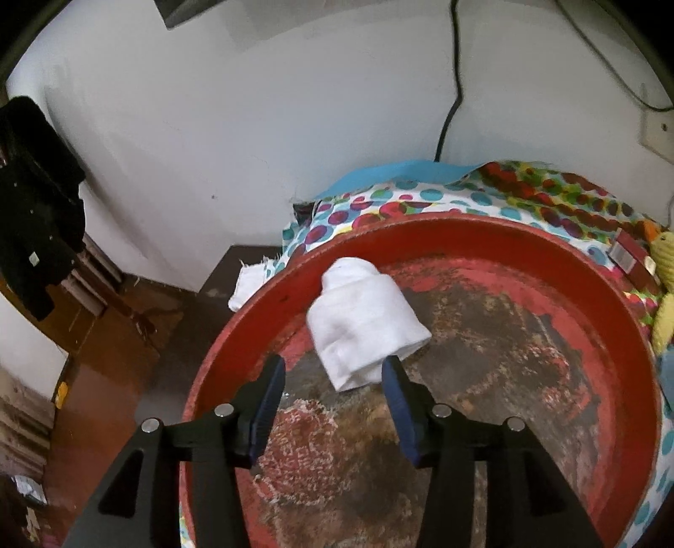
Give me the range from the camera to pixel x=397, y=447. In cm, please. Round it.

Maybe 13 cm.

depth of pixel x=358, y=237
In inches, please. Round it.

I'd say 7 in.

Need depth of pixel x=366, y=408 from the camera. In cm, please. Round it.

About 15 cm.

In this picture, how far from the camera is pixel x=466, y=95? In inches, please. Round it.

The depth is 7 in.

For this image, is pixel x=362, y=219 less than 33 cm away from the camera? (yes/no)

Yes

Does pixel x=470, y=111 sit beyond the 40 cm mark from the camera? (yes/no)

No

